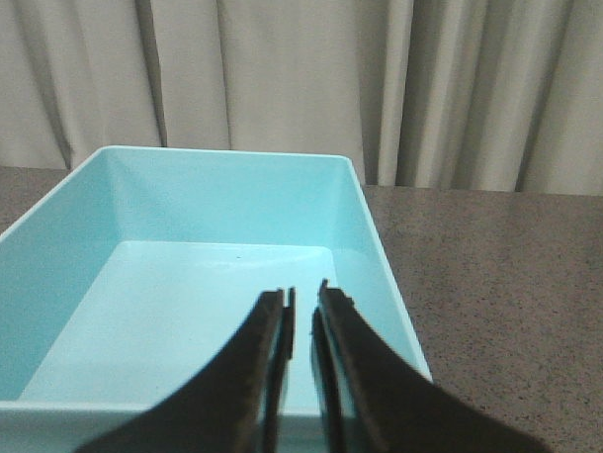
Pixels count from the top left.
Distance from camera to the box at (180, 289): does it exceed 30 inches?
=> no
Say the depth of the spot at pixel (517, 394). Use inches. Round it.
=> 14 inches
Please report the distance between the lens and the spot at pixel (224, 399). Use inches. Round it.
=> 3 inches
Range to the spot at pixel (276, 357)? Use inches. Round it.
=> 4 inches
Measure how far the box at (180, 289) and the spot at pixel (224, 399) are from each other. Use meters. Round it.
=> 0.38 meters
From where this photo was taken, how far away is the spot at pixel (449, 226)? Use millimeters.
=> 586 millimeters
